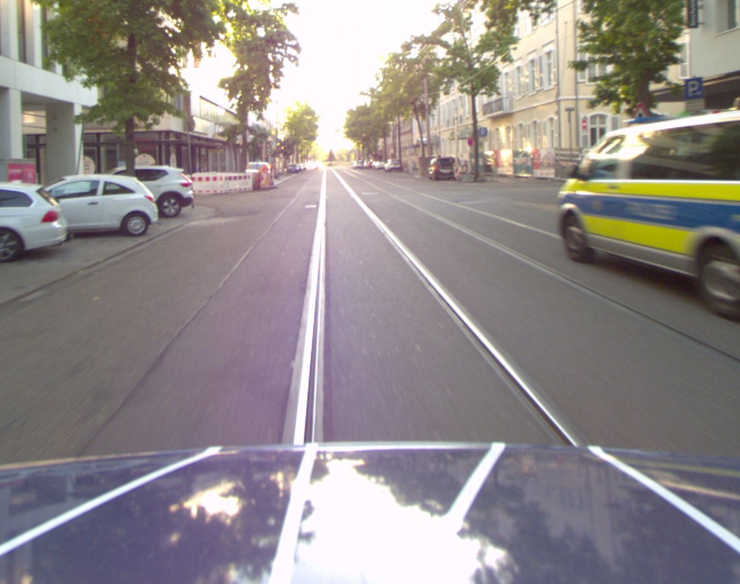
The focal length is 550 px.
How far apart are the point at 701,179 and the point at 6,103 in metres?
16.0

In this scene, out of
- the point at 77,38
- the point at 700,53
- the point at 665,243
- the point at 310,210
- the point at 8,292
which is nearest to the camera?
the point at 665,243

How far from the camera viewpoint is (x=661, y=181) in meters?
6.16

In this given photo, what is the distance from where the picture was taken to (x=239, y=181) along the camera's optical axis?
1197 inches

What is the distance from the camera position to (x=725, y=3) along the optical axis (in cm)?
1875

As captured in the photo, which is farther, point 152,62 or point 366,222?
point 366,222

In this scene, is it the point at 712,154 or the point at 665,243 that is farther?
the point at 665,243

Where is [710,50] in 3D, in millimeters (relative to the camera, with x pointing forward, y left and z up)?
(19511, -12007, 8589)

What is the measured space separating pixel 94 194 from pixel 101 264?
13.6 ft

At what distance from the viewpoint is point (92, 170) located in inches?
1216

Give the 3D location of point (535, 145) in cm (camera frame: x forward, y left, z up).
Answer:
(3711, -1099, 992)

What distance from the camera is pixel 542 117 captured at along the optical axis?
35.0m

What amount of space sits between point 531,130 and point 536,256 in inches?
1189

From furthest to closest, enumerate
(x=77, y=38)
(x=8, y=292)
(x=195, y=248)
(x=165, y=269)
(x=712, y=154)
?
(x=77, y=38) > (x=195, y=248) > (x=165, y=269) > (x=8, y=292) > (x=712, y=154)

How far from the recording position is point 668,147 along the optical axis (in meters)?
5.78

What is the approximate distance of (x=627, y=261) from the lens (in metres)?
6.98

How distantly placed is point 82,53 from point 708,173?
44.1 feet

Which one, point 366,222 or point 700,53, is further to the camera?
point 700,53

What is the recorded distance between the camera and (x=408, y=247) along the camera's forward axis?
10.8m

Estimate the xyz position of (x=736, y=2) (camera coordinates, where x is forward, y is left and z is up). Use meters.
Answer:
(18.85, -12.67, 10.05)

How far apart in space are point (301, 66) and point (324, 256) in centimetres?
2402

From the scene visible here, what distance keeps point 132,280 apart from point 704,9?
70.8 feet

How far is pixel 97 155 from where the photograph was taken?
119 feet
